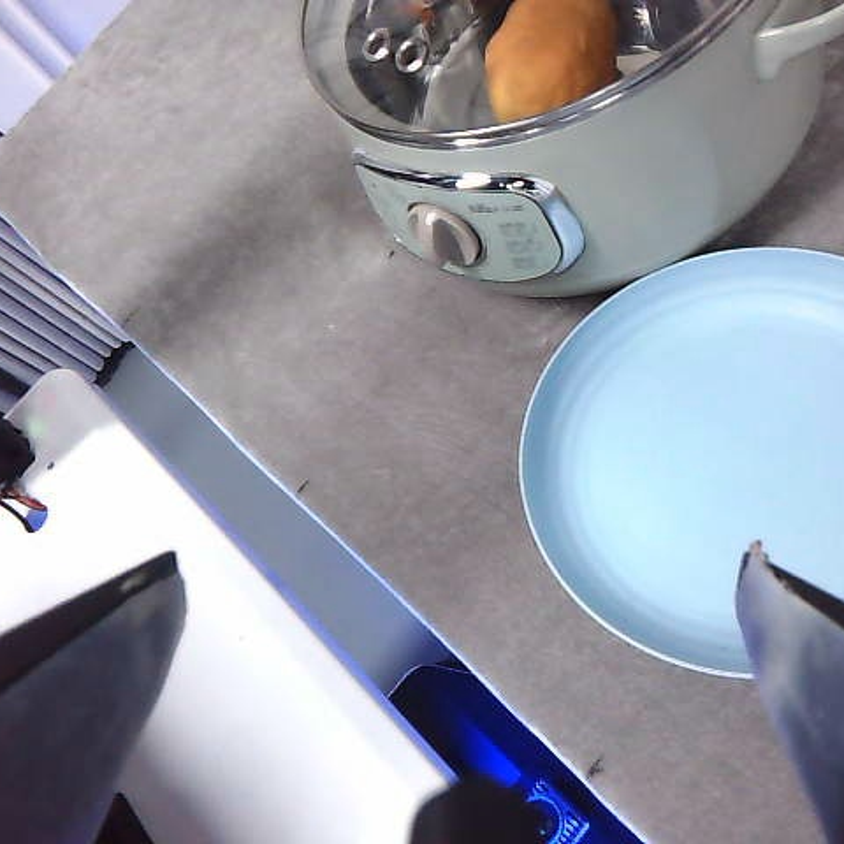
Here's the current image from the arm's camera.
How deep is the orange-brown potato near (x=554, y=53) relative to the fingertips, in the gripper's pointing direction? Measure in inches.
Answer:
approx. 12.0in
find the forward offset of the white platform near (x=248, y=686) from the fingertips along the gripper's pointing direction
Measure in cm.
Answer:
approx. 22.4cm
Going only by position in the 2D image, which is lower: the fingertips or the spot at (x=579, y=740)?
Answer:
the spot at (x=579, y=740)
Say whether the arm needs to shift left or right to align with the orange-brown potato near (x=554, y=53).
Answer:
right
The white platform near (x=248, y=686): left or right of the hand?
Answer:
left
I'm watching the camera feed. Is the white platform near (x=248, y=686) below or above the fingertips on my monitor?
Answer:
below
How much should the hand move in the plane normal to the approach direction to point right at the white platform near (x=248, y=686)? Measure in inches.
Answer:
left: 4.4in, down: 8.3in
